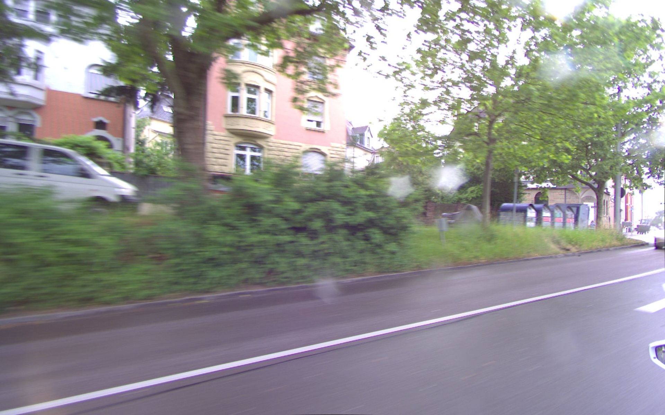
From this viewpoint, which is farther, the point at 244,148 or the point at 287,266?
the point at 244,148

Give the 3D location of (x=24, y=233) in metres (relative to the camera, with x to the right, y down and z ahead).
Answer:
(-4.53, 0.34, 4.98)

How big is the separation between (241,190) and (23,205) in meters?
3.54

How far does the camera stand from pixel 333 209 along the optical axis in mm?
8212

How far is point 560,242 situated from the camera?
14.3 meters

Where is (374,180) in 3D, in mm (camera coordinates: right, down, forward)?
(999, -722, 8539)

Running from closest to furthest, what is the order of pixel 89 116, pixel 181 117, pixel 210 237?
pixel 210 237 < pixel 181 117 < pixel 89 116

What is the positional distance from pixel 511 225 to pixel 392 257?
8674mm

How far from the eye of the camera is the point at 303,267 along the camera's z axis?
7448 mm

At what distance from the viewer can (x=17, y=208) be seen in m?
5.41

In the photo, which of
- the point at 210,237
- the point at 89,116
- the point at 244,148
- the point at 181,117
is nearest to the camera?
the point at 210,237

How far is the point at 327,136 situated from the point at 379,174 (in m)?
15.8

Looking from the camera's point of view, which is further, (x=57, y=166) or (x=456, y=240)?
(x=456, y=240)

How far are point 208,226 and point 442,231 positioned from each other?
848 cm

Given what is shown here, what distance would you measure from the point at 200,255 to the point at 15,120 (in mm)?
19993

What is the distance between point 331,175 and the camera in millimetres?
7856

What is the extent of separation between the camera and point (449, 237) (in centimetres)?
1155

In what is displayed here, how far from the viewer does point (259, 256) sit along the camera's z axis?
700 centimetres

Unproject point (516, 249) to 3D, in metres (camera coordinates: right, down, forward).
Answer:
(6.36, 1.35, 11.98)

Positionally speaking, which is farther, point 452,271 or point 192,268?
point 452,271

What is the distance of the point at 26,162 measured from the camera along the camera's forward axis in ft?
26.3

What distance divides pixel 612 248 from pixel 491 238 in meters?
7.51

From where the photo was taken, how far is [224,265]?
654cm
